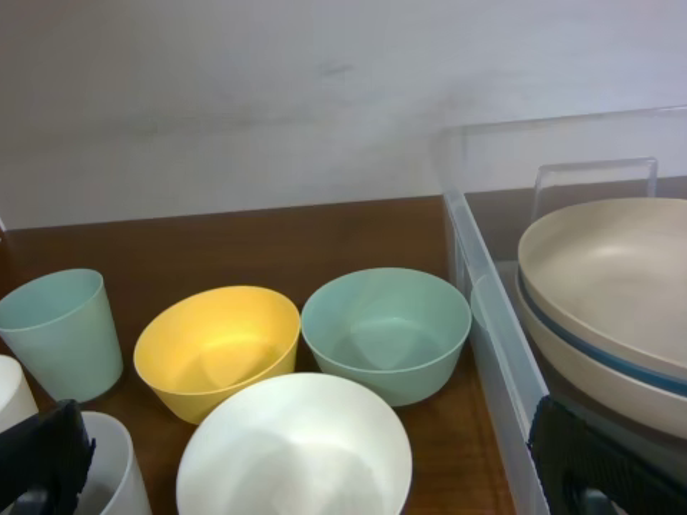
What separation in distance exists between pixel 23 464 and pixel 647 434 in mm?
306

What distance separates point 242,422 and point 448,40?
465 millimetres

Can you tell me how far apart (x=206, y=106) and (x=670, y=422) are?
1.796 ft

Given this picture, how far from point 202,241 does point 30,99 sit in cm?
29.8

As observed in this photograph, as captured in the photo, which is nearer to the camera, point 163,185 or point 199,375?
point 199,375

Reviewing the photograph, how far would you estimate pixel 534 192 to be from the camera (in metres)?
0.409

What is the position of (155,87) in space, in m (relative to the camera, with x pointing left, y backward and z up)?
(0.236, -0.567, 0.213)

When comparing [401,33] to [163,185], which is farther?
[163,185]

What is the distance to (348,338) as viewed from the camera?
380 mm

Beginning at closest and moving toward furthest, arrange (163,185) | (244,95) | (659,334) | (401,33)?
(659,334) < (401,33) < (244,95) < (163,185)

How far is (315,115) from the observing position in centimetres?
57.7

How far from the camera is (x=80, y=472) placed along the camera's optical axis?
3.56 inches

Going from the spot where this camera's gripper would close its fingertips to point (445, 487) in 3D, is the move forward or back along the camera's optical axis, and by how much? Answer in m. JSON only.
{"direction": "forward", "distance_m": 0.169}

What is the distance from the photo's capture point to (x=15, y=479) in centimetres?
7.0

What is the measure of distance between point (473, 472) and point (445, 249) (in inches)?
10.29

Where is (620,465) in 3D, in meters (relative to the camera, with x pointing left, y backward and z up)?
(-0.042, -0.072, -0.032)

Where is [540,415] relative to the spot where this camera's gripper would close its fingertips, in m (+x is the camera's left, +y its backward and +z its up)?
(-0.046, -0.001, 0.002)

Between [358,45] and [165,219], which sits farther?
[165,219]

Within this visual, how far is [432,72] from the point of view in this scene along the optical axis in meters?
0.548

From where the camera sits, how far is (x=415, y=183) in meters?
0.614

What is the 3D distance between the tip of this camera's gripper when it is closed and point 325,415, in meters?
0.199

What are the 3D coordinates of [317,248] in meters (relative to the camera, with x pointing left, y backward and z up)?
(0.031, -0.526, 0.011)

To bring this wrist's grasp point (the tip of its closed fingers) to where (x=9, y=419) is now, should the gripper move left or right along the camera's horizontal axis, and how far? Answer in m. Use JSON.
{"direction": "left", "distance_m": 0.170}

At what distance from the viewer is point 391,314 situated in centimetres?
39.1

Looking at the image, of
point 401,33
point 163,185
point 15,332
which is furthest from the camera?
point 163,185

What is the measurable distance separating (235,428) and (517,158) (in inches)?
12.02

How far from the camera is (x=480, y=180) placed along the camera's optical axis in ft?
1.339
